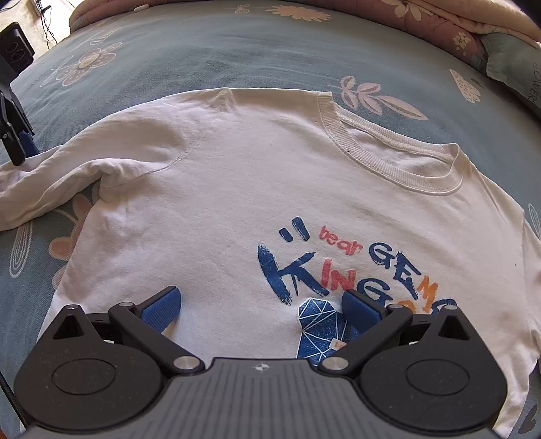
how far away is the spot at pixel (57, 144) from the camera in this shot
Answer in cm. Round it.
Approximately 22cm
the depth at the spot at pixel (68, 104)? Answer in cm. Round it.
Approximately 26cm
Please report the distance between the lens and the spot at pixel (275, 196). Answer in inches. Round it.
Approximately 7in
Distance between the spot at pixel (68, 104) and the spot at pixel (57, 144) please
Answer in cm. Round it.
Approximately 11cm
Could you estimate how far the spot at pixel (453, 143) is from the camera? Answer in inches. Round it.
Approximately 8in
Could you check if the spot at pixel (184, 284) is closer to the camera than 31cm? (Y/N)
Y
